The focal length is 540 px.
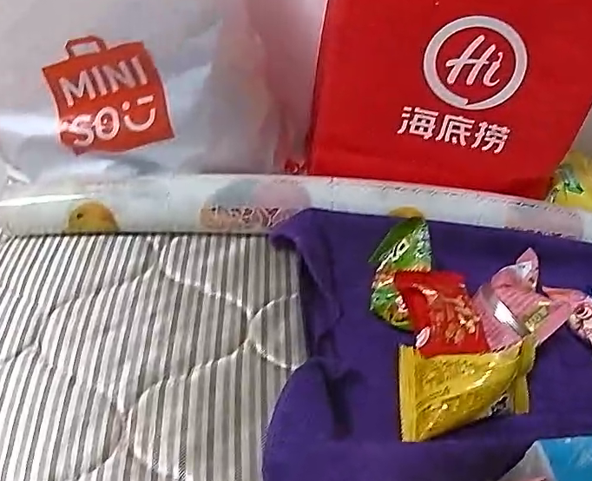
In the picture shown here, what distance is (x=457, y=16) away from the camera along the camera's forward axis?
37.6cm

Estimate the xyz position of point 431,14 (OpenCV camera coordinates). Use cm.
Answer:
(9.2, -17.9, 37.6)

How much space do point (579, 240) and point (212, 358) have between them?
329mm

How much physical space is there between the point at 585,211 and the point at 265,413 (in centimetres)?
34.9

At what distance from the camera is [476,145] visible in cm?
44.6

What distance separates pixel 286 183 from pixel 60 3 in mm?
221

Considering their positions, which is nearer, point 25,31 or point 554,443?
point 554,443

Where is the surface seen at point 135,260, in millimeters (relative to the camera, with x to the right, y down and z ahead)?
(-124, 10, 402)

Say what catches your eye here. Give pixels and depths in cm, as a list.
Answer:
- red paper bag (468, 57): 39.7 cm
- purple cloth (328, 404): 26.9 cm
- striped mattress (68, 430): 28.2 cm

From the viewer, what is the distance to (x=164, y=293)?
375 mm

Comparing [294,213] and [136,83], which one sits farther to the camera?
[294,213]

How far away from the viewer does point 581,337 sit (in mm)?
374

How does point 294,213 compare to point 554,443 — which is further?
point 294,213

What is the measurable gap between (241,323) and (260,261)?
6.5cm

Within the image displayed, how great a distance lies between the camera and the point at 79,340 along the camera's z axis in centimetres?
33.6

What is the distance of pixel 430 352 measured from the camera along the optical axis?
30.1 centimetres

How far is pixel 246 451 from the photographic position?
281 mm

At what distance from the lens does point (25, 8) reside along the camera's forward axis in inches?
12.18
